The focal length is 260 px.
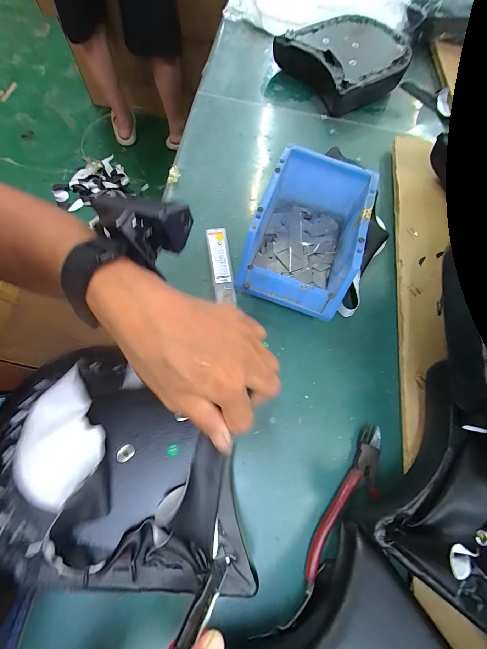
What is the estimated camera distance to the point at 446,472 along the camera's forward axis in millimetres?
218

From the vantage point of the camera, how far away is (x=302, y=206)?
1.216ft

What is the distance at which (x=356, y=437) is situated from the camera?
27.7 centimetres

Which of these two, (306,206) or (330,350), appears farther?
(306,206)

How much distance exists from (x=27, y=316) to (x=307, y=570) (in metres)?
0.622

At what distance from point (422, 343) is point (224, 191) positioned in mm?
325

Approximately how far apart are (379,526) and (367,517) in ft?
0.043

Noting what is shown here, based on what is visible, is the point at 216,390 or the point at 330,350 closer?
the point at 216,390

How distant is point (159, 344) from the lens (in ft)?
0.485

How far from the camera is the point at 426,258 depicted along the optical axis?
1.150 ft

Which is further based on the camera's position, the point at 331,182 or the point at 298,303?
the point at 331,182

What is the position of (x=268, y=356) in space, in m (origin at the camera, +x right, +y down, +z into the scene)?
(0.019, 0.025, 0.204)

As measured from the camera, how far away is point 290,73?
460 millimetres

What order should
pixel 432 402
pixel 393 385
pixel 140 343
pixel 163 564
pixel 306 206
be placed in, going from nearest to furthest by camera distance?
pixel 140 343 → pixel 163 564 → pixel 432 402 → pixel 393 385 → pixel 306 206

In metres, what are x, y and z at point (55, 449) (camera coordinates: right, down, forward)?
(-0.145, 0.097, 0.203)

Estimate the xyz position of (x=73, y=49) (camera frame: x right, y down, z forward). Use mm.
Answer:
(-816, -1317, 1257)

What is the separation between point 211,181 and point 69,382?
1.017 ft

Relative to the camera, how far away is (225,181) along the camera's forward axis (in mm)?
377

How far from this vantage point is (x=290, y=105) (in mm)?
455

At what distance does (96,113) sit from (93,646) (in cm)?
180.9

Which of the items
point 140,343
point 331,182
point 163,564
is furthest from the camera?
point 331,182

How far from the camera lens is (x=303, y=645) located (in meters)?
0.189

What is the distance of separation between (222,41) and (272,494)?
2.482ft
